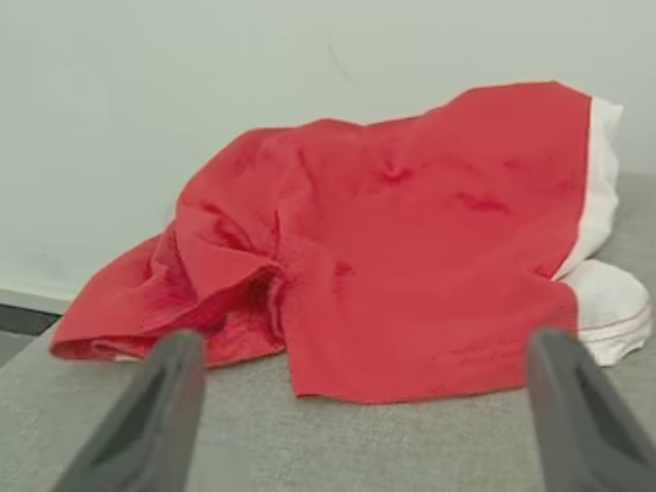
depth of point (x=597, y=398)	9.4 centimetres
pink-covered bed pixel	no pink-covered bed in this image
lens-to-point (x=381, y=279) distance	36.7 centimetres
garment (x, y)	(x=381, y=242)
